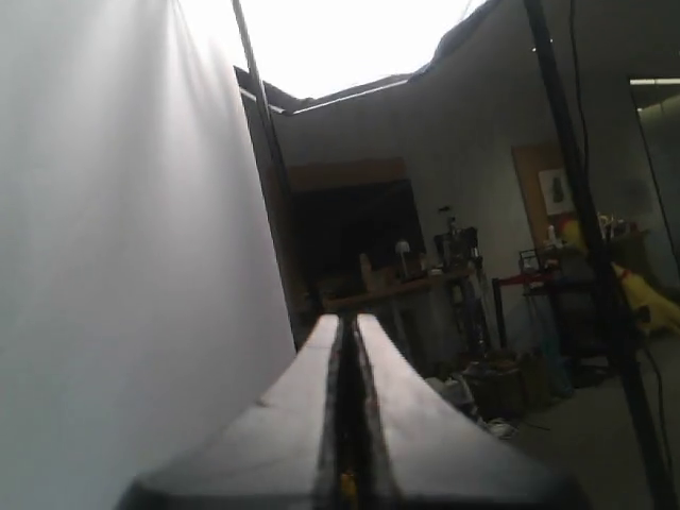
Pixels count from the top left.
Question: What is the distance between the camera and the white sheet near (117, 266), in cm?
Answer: 56.2 centimetres.

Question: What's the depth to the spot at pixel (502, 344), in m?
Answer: 4.065 metres.

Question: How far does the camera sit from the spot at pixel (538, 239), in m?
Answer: 4.207 metres.

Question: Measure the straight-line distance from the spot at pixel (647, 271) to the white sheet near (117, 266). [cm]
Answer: 469.2 centimetres.

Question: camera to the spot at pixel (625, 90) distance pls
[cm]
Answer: 440.5 centimetres.

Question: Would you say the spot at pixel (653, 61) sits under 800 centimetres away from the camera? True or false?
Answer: True.

